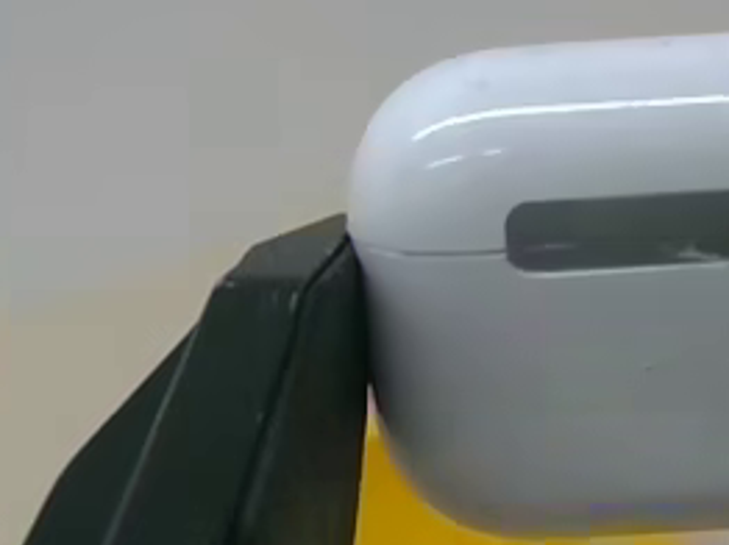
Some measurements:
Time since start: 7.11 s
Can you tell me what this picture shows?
A close-up of a glossy white rounded case with a grey strip across its seam, touching a dark gripper finger, with something yellow below and a plain pale background.
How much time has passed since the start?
7.11 seconds have passed since the start.
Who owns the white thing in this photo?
Can't tell from the photo.
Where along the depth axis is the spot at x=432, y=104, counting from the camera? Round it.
9 cm
